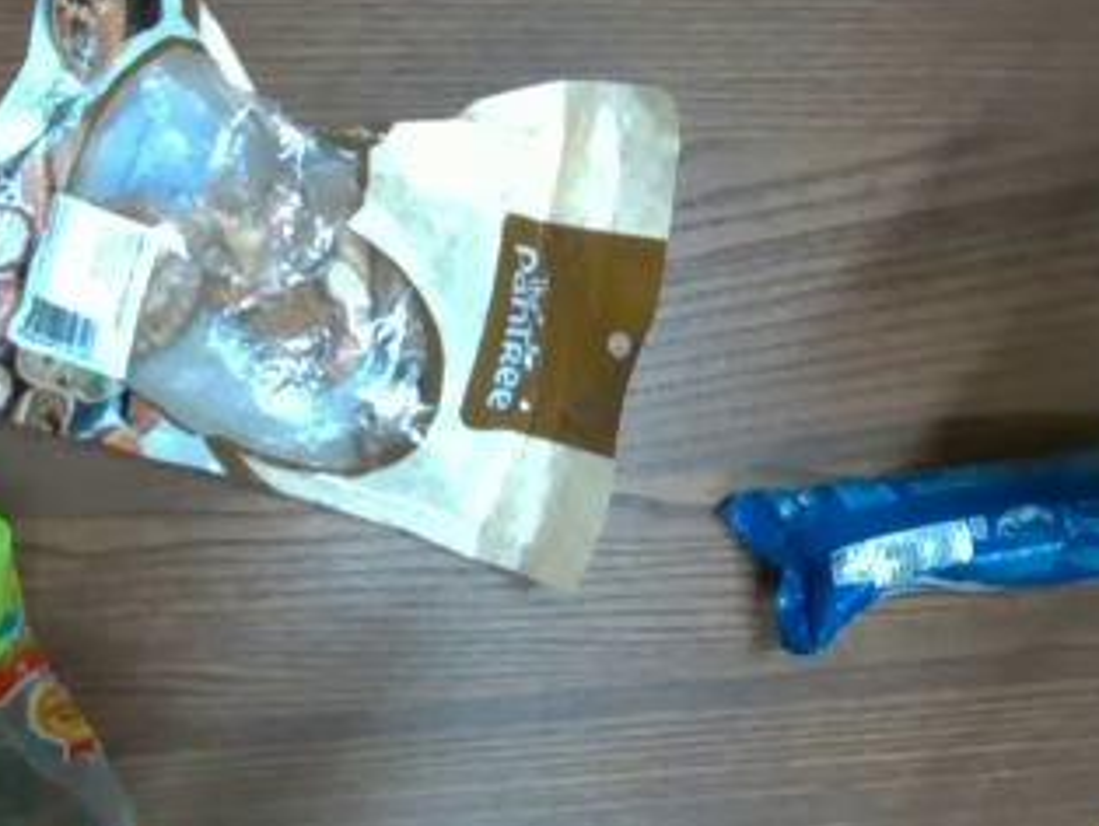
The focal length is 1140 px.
If I push the packet @ 999,526 from its right side, will it move away from the centre or toward the centre of the photo? Answer: toward the centre
To push the snack bag @ 257,299 off the nearer of the photo's left and right edges, which side of it do I poke, left or right? Answer: right
